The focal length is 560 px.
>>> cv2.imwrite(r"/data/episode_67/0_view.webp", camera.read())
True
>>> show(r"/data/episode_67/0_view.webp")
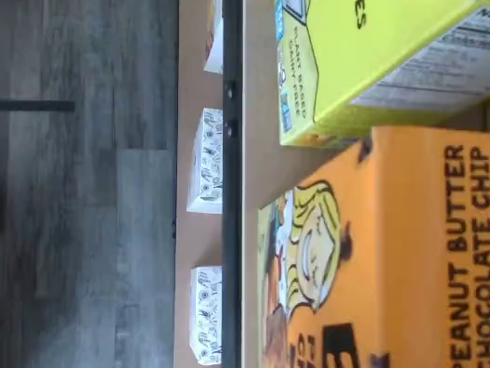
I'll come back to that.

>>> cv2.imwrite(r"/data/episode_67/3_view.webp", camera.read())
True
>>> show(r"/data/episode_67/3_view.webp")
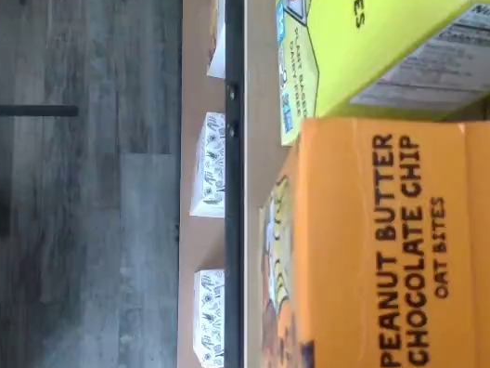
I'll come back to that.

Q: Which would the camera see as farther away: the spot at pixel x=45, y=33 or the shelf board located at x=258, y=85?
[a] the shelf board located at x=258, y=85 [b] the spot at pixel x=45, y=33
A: [b]
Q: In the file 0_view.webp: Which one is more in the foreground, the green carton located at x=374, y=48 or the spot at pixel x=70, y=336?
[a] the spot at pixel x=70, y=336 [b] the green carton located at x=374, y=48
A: [b]
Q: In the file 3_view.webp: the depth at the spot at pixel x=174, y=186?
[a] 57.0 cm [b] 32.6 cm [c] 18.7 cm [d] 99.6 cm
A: [d]
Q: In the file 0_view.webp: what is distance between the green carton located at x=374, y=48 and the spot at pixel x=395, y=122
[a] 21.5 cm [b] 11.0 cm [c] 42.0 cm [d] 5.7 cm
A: [d]
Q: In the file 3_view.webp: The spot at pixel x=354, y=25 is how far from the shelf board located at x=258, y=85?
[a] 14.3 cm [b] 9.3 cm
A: [b]
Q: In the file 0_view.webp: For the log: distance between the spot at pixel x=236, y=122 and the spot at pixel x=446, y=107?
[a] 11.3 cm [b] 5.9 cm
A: [a]
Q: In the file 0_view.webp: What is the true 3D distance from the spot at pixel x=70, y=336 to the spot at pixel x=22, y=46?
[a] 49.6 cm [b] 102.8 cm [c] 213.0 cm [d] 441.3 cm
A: [a]
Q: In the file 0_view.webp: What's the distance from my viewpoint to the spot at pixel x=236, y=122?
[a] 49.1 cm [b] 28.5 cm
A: [b]
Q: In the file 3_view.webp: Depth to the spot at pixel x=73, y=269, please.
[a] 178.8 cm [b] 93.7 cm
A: [b]
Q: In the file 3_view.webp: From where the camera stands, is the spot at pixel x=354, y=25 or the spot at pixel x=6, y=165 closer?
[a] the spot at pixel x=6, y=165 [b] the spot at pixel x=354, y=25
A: [b]
